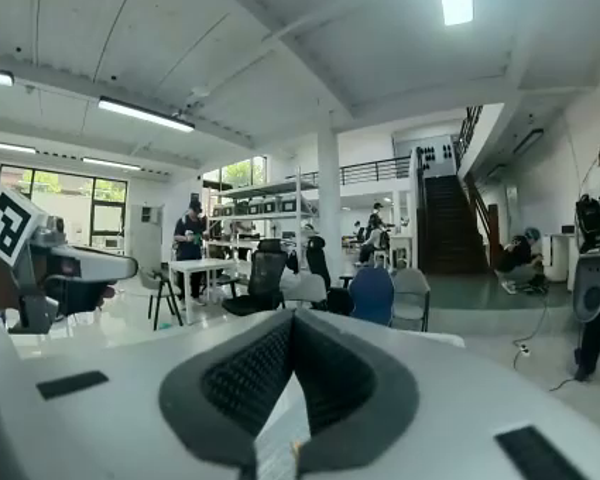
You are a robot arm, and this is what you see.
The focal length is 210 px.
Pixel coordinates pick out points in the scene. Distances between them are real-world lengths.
The distance from the spot at pixel (321, 171) to the spot at pixel (187, 220) is 209 cm.
Seen from the camera, the spot at pixel (100, 261) lies at a depth of 20 cm.
The range from the camera to the spot at pixel (187, 220) is 293 cm.
From the spot at pixel (100, 261) to the spot at pixel (150, 228) it is 604 cm.
